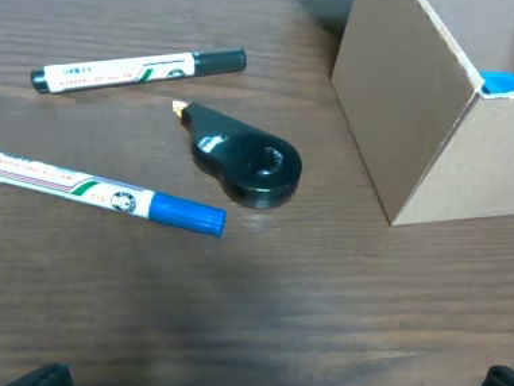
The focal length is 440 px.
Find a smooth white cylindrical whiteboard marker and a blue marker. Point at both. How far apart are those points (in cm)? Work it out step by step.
Smooth white cylindrical whiteboard marker: at (55, 78), depth ≈ 26.8 cm
Blue marker: at (78, 186), depth ≈ 22.6 cm
Offset in the image plane ≈ 7.9 cm
Depth offset = 26.8 - 22.6 = 4.2 cm
Straight-line distance = √(offset in the image plane² + depth offset²) = √(7.9² + 4.2²) = 8.9 cm
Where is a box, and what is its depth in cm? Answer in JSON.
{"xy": [472, 153], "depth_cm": 21.0}
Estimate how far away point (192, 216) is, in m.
0.228
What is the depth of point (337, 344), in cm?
21.5
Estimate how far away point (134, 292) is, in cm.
21.5
